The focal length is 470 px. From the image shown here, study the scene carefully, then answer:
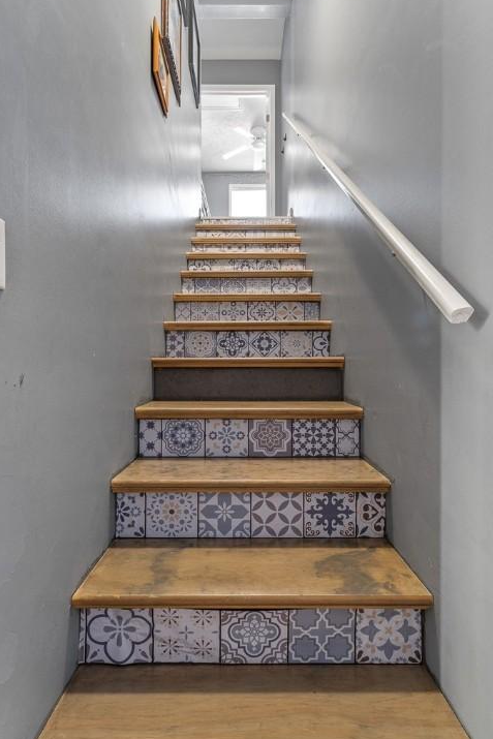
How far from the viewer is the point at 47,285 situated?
0.87 meters

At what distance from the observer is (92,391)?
1132 mm

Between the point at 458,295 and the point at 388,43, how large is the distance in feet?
3.11

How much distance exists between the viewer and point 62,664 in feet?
3.07

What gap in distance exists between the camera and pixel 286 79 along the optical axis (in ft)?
14.7

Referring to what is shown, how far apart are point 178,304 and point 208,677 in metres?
1.66

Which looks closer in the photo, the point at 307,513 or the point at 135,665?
the point at 135,665

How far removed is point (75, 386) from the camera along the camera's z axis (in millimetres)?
1021

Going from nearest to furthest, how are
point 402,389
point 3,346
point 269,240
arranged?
1. point 3,346
2. point 402,389
3. point 269,240

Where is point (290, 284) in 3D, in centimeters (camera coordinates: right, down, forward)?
(25, -47, 261)

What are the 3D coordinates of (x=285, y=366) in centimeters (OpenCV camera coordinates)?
(15, -1, 181)

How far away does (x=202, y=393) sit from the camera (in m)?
1.83

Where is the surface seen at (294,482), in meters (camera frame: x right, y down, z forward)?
(0.13, 0.30, 1.26)

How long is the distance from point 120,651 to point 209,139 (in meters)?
7.37

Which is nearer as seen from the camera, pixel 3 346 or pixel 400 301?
pixel 3 346

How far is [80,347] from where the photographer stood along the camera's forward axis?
1.05 meters

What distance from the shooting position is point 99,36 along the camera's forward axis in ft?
3.85

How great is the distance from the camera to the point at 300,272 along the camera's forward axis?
2566 millimetres

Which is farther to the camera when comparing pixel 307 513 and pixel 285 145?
pixel 285 145

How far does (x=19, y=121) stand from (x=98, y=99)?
0.49 metres

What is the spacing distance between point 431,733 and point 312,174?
267cm

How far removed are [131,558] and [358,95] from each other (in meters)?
1.65

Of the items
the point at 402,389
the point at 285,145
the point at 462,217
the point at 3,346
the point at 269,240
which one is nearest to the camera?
the point at 3,346
